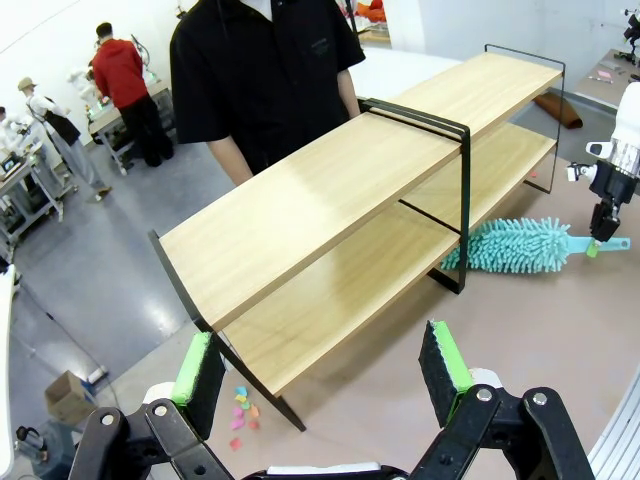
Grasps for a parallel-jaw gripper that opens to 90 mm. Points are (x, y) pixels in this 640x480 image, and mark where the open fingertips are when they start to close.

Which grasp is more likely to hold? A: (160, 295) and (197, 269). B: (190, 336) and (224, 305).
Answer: A

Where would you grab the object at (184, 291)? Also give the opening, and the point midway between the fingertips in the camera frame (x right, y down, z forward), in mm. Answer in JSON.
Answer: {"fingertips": [[167, 288], [188, 273]], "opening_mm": 31, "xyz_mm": [-162, 40, 392]}

